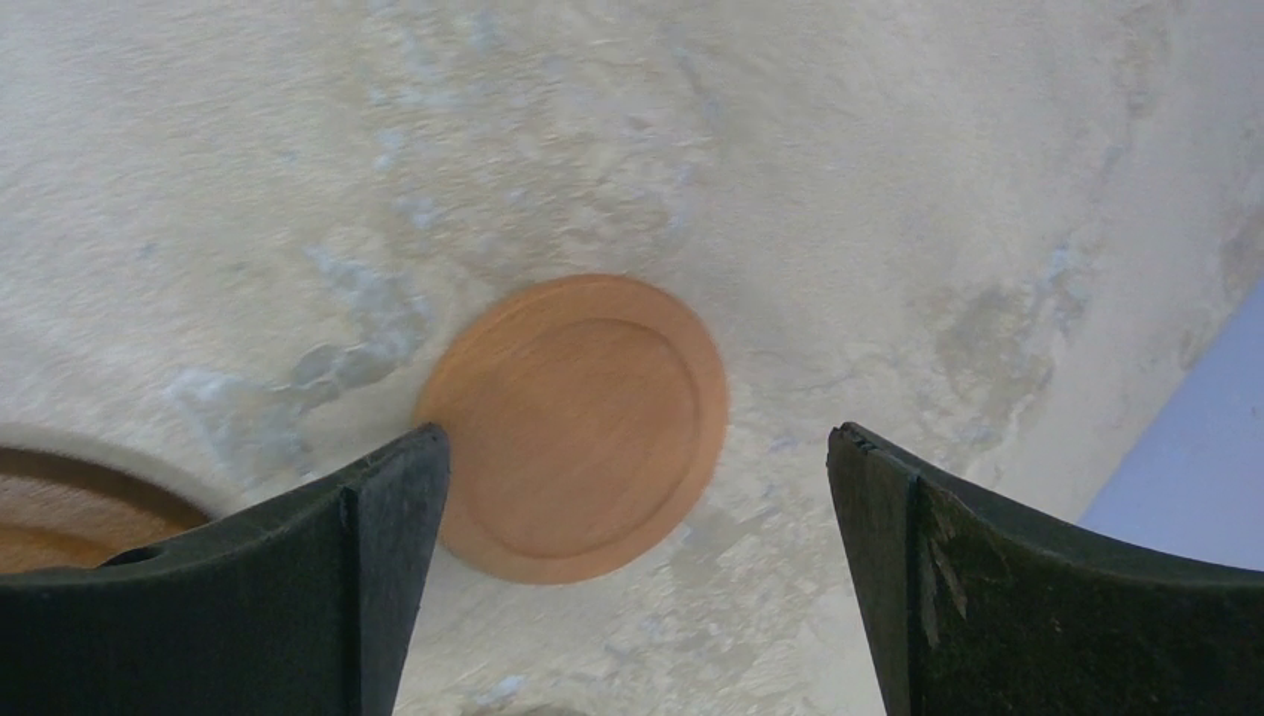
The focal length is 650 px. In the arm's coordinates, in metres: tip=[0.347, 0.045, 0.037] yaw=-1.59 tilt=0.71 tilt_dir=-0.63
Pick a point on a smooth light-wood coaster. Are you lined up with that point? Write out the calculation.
Smooth light-wood coaster: pixel (577, 391)
Going straight down, the gripper lands at: (594, 396)
Error right in the picture ≈ -0.004 m
Error up in the picture ≈ 0.002 m
Picture right, in the arm's axes = (cos(yaw), sin(yaw)) = (cos(-1.59), sin(-1.59)) = (-0.019, -1.000)
Picture up, in the arm's axes = (-sin(yaw), cos(yaw)) = (1.000, -0.019)
Move = error right × picture right + error up × picture up = -0.004 × (-0.019, -1.000) + 0.002 × (1.000, -0.019) = (0.002, 0.004) m
New position = tip + move = (0.347, 0.045) + (0.002, 0.004) = (0.349, 0.049) m
Length of the move = √(0.002² + 0.004²) = 0.004 m
Lined up (within 0.02 m)? 0.004 < 0.02, so yes
